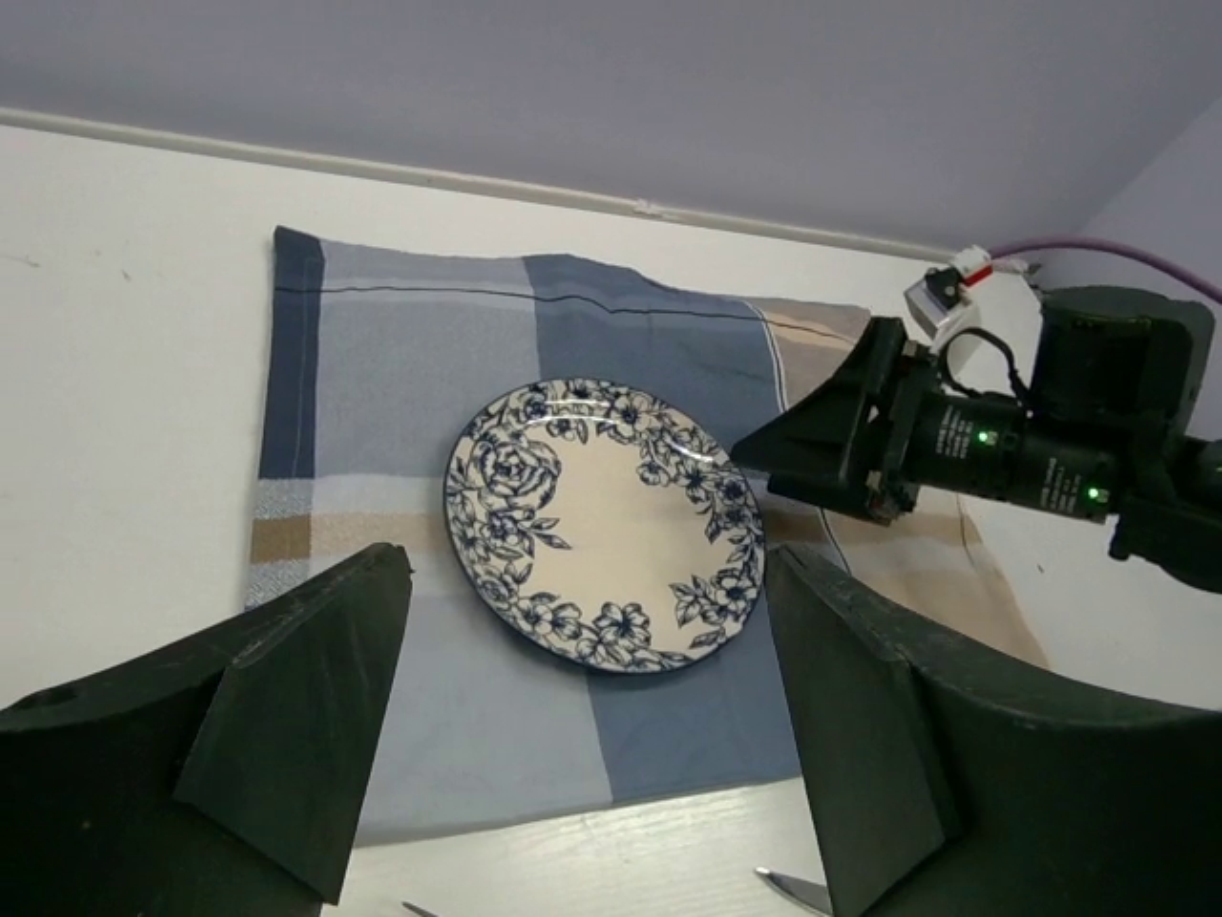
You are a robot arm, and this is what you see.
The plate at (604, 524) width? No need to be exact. 0.21 metres
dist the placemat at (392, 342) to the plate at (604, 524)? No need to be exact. 0.19 metres
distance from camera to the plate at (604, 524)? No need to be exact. 0.49 metres
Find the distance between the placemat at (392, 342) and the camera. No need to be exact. 0.51 metres
